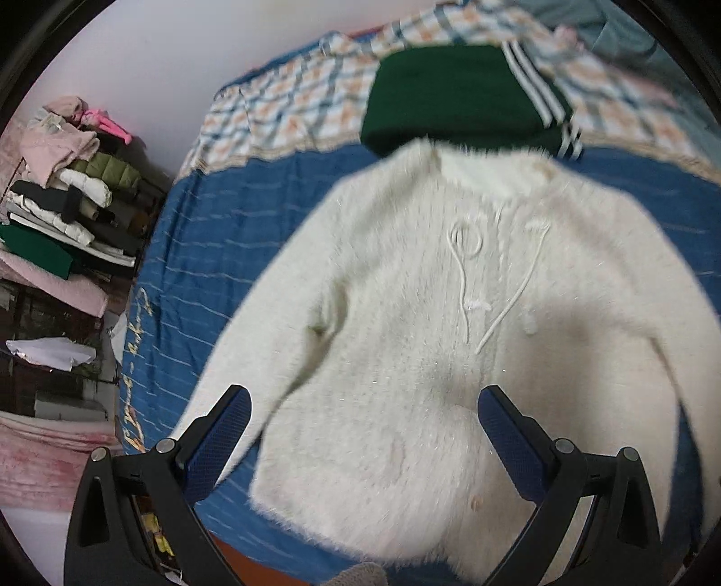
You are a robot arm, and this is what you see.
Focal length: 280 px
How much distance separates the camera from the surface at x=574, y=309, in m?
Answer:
0.216
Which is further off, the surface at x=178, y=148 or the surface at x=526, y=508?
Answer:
surface at x=178, y=148
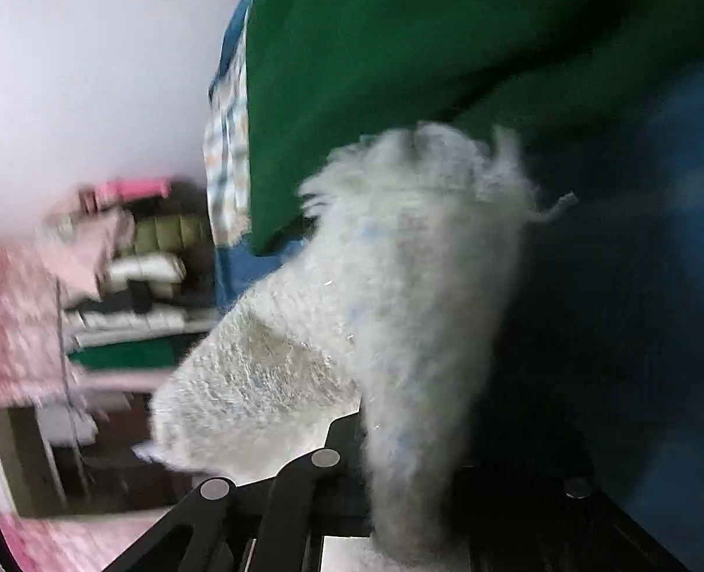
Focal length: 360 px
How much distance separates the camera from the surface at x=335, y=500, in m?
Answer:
0.066
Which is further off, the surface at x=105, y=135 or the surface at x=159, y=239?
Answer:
surface at x=159, y=239
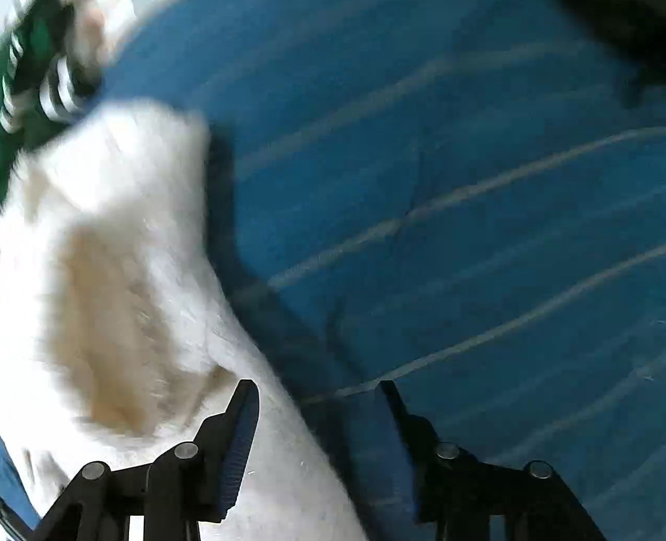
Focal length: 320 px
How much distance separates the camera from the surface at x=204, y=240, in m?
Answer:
0.175
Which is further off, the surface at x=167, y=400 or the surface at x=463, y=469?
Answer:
surface at x=167, y=400
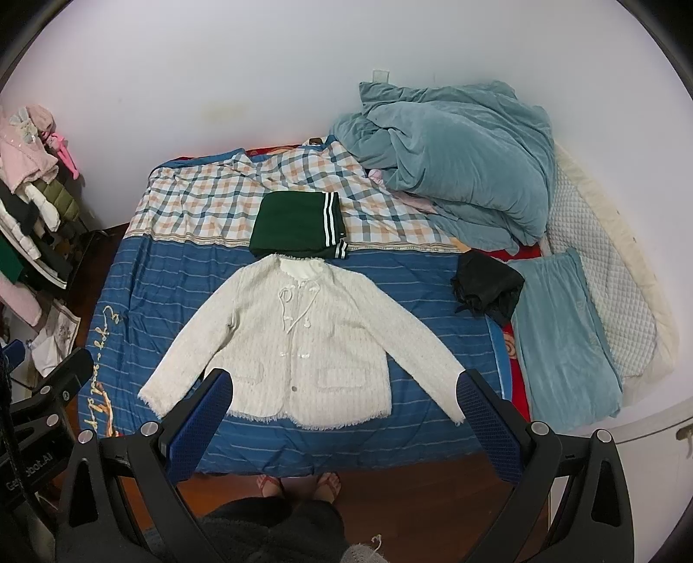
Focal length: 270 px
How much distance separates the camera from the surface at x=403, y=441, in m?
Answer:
0.628
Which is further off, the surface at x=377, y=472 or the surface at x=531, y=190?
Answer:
surface at x=377, y=472
